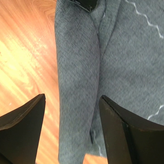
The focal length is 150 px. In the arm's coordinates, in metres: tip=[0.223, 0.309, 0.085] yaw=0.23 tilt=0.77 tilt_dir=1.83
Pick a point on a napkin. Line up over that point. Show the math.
Napkin: at (140, 65)
Spot straight below the gripper: (72, 93)
Gap right in the picture: about 0.096 m
Gap up in the picture: about 0.033 m
Picture right, in the arm's axes = (cos(yaw), sin(yaw)) = (cos(0.23), sin(0.23)) = (0.974, 0.228)
Picture up, in the arm's axes = (-sin(yaw), cos(yaw)) = (-0.228, 0.974)
Move = gap right * picture right + gap up * picture up = 0.096 * (0.974, 0.228) + 0.033 * (-0.228, 0.974) = (0.086, 0.054) m
New position = tip + move = (0.223, 0.309) + (0.086, 0.054) = (0.309, 0.363) m
Length of the move = sqrt(0.086^2 + 0.054^2) = 0.102 m
Lined up before moving (within 0.02 m)? 0.102 >= 0.02, so no
